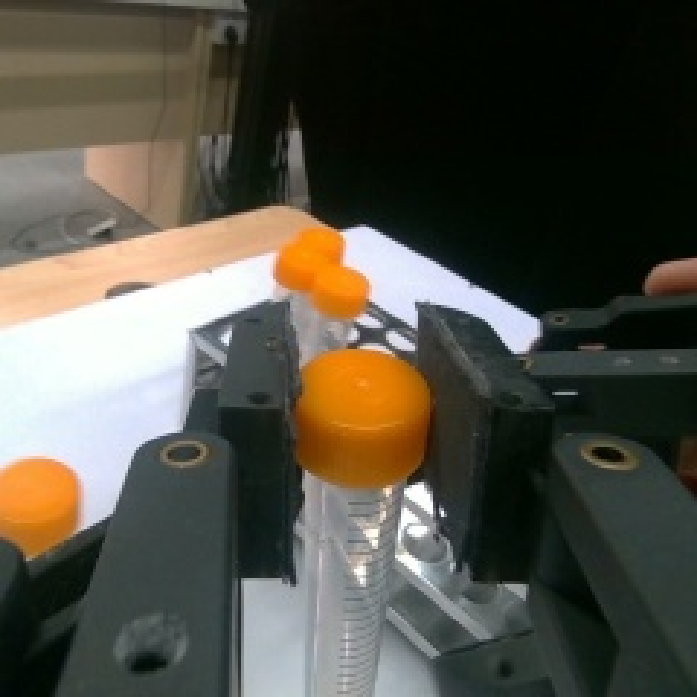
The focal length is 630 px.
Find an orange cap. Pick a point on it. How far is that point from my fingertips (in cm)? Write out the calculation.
Where the fingertips would meet: at (345, 359), depth ~ 11.2 cm
Orange cap: at (364, 399), depth ~ 8.9 cm
Forward = object depth - fingertip depth = 8.9 - 11.2 = -2.3 cm
Right of the fingertips ~ 0.1 cm
Down from the fingertips ~ 0.5 cm
Total distance = sqrt(forward**2 + right**2 + down**2) = sqrt((-2.3)**2 + 0.1**2 + 0.5**2) = 2.4 cm
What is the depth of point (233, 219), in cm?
62.7
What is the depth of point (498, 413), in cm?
7.2
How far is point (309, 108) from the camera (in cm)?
152.2
